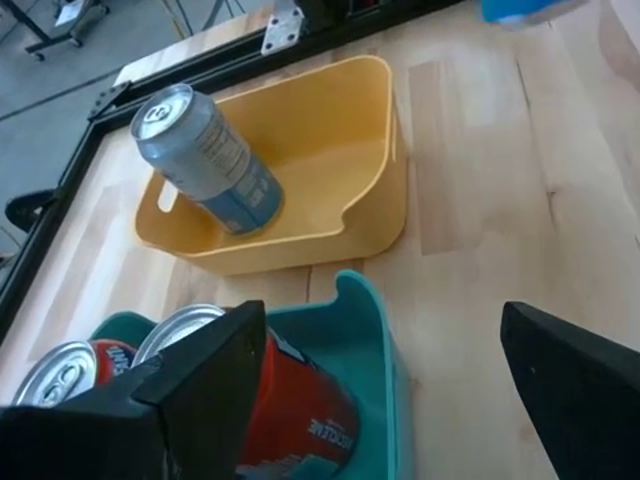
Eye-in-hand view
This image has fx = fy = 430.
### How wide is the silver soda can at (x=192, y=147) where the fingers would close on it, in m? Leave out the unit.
0.059

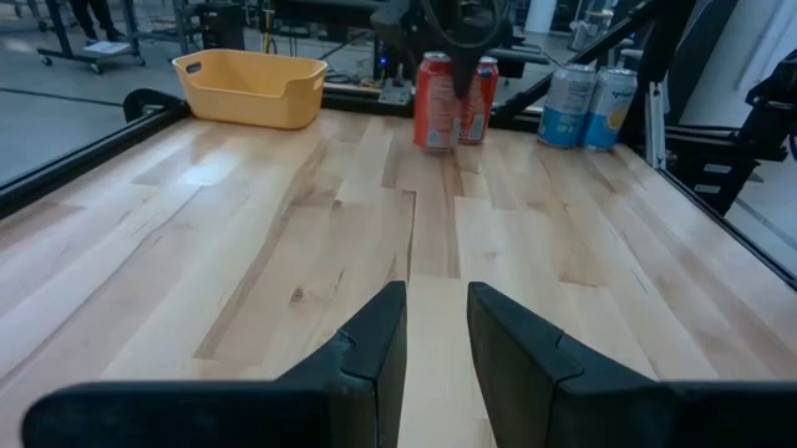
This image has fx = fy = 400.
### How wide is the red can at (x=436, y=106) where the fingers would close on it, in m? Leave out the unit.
0.055

